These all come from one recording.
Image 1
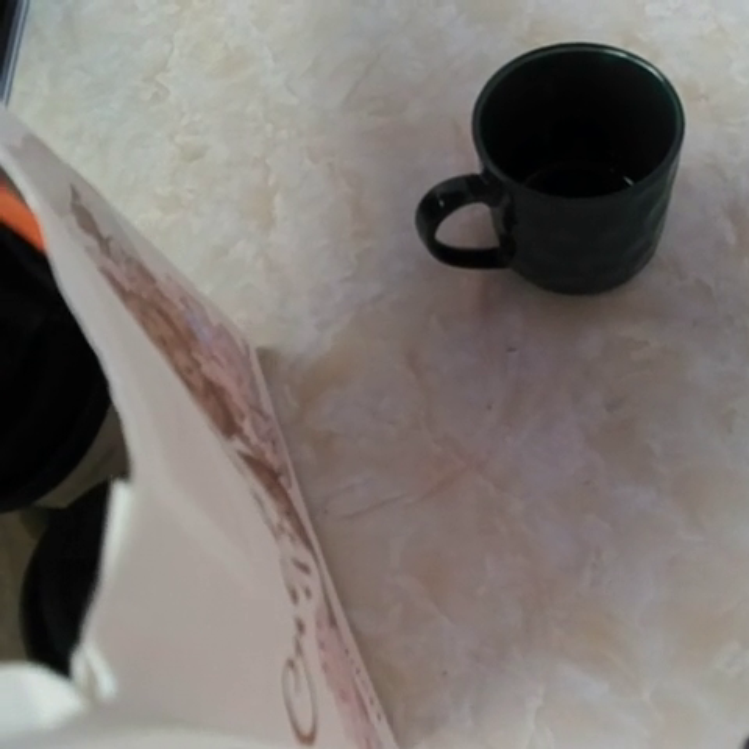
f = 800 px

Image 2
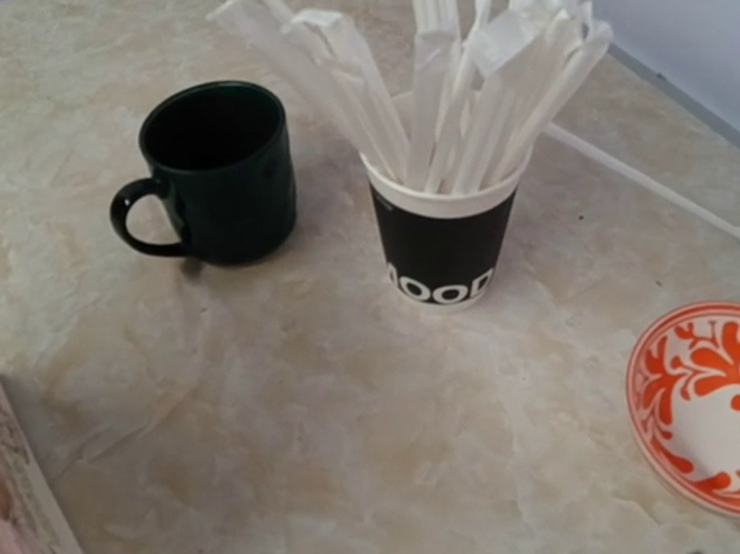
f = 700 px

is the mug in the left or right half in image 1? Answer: right
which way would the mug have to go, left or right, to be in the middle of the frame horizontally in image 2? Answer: right
